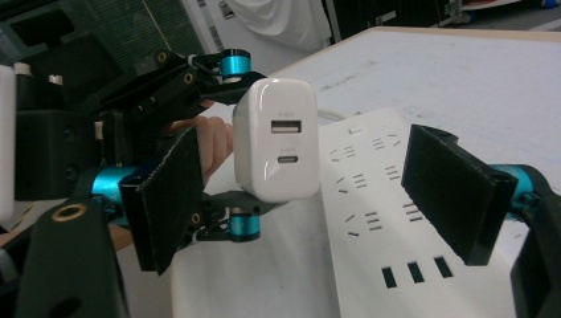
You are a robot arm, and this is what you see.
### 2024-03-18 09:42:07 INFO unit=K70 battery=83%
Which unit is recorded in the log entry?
The unit recorded in the log entry is K70.

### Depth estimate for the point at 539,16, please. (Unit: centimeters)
223.4 centimetres

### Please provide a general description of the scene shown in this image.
A white charger with two ports is held up between black gripper pads, with a hand and black mechanical parts with blue-green fittings behind it. A white power strip with several sockets lies on a pale table below. A dark background with a draped white cloth is visible beyond the table.

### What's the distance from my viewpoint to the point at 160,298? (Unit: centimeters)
23.0 centimetres

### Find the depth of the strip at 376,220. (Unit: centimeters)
18.7 centimetres

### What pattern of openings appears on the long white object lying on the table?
Groups of narrow dark slots

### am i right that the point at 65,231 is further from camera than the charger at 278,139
no

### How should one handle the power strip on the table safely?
Keep it dry and do not insert any metal objects into its sockets.

